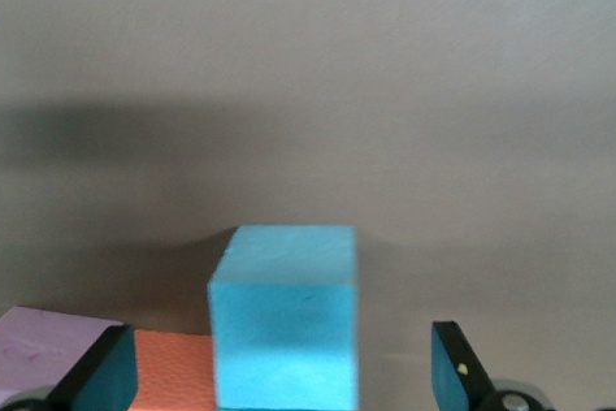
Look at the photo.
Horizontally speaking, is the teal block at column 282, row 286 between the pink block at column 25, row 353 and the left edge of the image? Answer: No.
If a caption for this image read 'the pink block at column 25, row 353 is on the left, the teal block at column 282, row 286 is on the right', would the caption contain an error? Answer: No.
